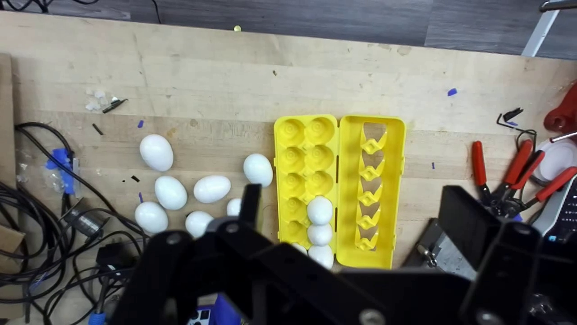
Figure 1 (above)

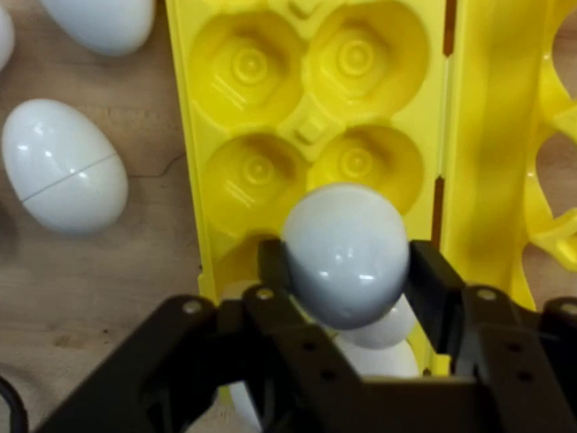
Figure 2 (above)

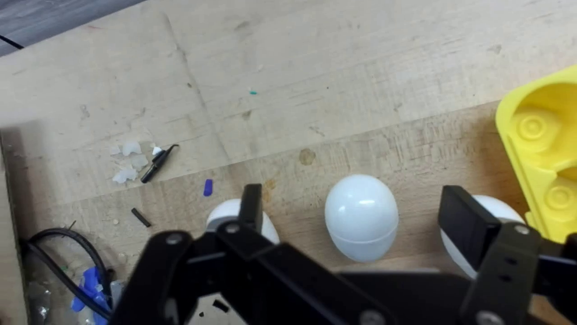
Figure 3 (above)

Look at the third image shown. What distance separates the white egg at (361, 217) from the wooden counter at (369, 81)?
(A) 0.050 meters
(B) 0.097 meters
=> B
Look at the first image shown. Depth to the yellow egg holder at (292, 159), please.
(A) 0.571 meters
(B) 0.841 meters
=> A
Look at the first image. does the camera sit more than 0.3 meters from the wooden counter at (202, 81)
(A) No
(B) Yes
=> B
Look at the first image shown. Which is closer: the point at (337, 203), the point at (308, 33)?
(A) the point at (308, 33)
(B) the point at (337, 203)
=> B
